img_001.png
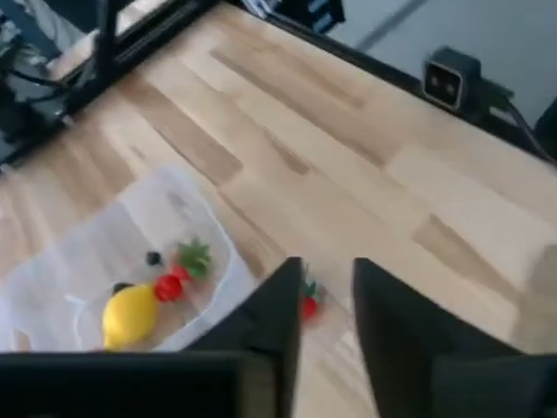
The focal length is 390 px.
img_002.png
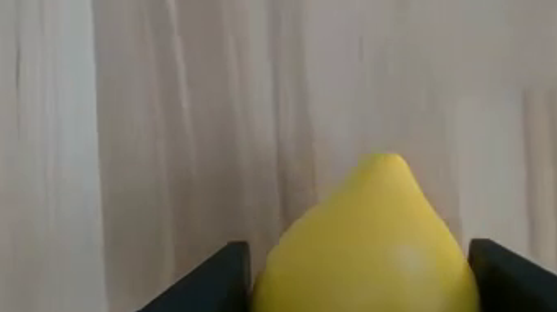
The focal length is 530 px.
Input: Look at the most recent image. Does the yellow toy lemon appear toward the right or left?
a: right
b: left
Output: a
